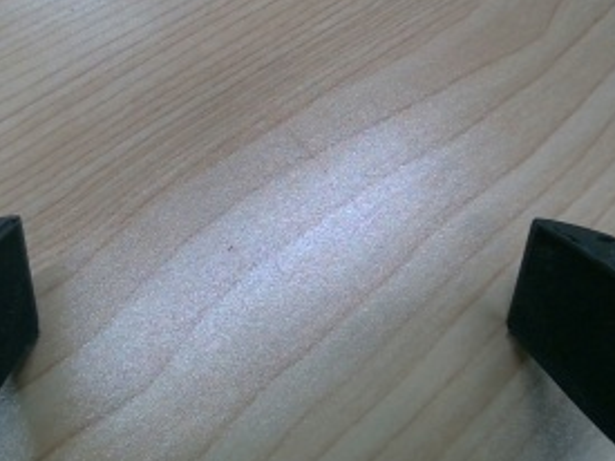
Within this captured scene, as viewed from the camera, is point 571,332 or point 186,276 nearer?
point 571,332

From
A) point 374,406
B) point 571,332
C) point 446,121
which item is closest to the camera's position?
point 571,332

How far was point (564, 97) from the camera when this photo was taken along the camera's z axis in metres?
0.130

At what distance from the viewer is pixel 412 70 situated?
0.419ft

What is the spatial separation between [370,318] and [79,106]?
83 mm

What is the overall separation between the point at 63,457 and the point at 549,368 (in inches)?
3.29

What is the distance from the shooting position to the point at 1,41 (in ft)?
0.379

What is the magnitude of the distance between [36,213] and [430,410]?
9.1cm

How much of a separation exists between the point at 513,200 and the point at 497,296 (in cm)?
2.4

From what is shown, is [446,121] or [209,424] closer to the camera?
[209,424]

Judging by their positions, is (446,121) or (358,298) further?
(446,121)

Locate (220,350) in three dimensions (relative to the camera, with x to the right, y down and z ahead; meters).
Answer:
(-0.017, 0.024, 0.094)

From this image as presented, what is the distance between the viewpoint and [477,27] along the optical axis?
13.6 cm

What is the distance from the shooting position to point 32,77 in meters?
0.113

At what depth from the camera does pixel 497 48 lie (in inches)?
5.28

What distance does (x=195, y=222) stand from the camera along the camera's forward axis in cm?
10.4

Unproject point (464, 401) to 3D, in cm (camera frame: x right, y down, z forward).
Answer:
(3.0, 3.3, 9.7)

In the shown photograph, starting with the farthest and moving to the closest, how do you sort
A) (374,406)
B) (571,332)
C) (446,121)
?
(446,121)
(374,406)
(571,332)

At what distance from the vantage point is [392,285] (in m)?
0.104

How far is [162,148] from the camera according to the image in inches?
4.32

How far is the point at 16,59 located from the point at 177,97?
0.140 feet

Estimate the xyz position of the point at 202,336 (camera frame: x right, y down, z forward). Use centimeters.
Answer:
(-2.1, 2.1, 9.4)

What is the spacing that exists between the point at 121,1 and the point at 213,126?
0.155 feet
